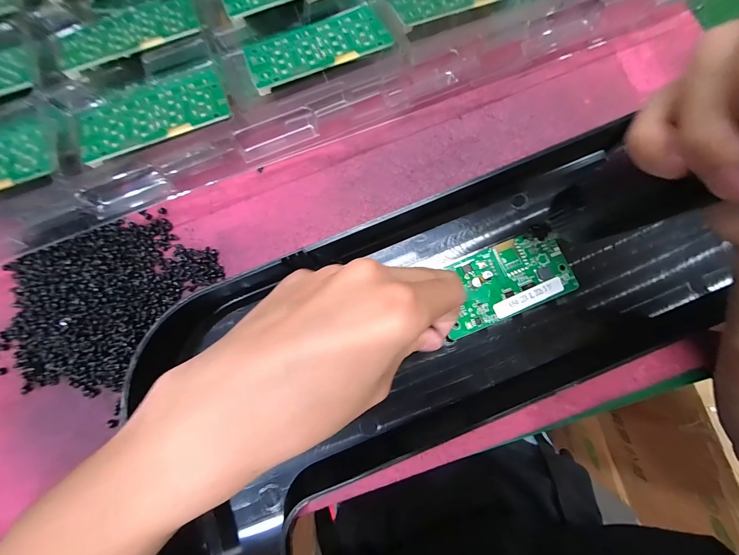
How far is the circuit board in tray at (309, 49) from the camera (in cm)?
21.5
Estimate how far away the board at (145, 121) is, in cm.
21.0
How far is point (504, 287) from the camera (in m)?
0.21
